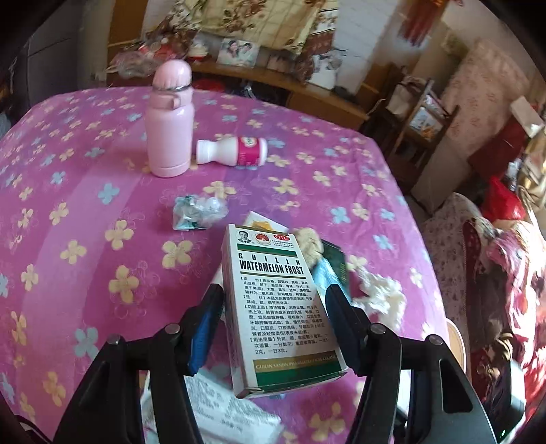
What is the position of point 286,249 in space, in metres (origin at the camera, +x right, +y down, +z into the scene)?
(0.009, 0.010, 0.136)

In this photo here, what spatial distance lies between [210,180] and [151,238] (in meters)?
0.127

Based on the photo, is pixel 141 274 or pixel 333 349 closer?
pixel 333 349

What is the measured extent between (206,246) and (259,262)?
0.136 meters

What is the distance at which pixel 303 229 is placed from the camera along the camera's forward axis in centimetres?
23.2

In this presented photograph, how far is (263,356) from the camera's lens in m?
0.078

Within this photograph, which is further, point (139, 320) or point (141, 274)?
point (141, 274)

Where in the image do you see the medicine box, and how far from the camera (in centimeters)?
(276,307), 10.0 centimeters

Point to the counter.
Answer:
(85,212)

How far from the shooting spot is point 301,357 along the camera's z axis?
8.2 centimetres

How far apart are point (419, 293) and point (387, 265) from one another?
0.296ft

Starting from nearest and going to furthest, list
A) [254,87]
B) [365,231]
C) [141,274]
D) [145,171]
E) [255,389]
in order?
[255,389], [141,274], [145,171], [365,231], [254,87]

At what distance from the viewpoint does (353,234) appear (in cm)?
32.3

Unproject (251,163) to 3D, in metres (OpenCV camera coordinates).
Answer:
(-0.034, -0.113, 0.319)

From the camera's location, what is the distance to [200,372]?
0.156 m

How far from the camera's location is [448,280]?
666 mm

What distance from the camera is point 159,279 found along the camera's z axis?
0.642 ft

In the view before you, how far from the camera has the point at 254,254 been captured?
12.4 cm

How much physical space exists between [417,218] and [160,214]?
1649 mm
